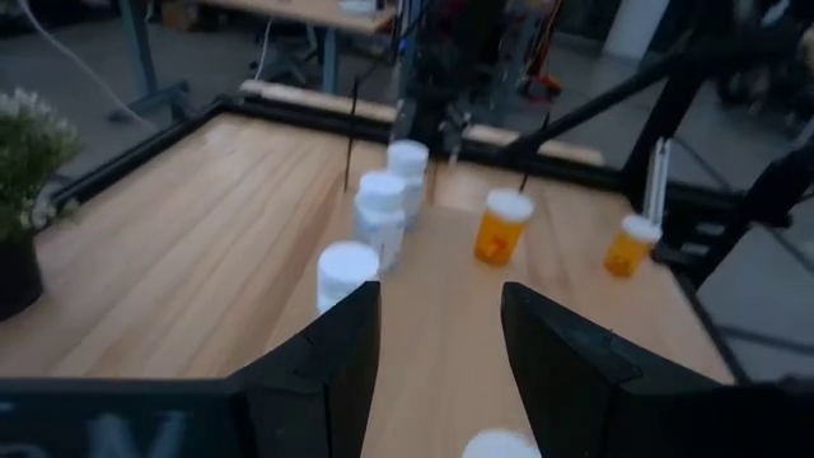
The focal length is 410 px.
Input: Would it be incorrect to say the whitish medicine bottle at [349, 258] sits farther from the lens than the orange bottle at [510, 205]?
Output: Yes
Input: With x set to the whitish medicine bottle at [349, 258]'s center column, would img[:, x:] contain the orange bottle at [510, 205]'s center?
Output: Yes
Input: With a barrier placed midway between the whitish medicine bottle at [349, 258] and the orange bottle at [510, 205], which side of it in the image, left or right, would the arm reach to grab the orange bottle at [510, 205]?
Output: Right
